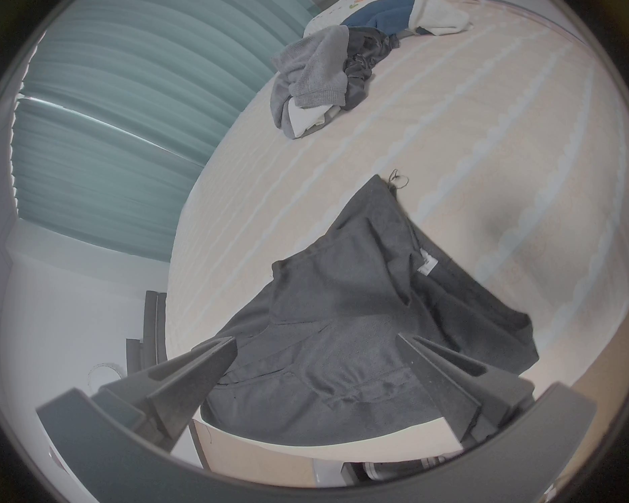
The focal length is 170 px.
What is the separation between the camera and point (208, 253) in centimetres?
48.0

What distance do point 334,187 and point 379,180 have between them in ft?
0.234

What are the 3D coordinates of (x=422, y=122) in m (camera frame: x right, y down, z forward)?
(0.131, -0.155, 0.160)

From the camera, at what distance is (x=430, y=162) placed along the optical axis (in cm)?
14.9

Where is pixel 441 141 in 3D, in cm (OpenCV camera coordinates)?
(13.8, -11.9, 14.3)

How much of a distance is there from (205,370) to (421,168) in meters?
0.233

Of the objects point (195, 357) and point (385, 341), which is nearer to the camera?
point (195, 357)

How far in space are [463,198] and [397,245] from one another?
7.7 centimetres

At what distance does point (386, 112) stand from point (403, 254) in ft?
0.679

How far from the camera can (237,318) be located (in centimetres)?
27.1

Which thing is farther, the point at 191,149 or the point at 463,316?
the point at 191,149

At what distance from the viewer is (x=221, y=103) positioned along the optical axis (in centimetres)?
93.2

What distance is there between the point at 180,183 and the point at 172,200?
0.773ft

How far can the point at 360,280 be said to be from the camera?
0.152 metres

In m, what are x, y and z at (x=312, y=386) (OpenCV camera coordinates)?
(-0.001, 0.139, 0.152)

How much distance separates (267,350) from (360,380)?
0.134 m

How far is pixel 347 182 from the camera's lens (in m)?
0.212

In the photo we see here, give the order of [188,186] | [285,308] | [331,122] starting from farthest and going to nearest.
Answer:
[188,186]
[331,122]
[285,308]

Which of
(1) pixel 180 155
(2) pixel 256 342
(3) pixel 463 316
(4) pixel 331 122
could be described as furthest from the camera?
(1) pixel 180 155

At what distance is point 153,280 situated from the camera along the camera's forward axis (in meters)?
1.737

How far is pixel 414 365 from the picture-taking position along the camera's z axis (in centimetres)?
6.7

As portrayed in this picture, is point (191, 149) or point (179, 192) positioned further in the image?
point (179, 192)

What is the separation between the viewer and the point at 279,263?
217 mm
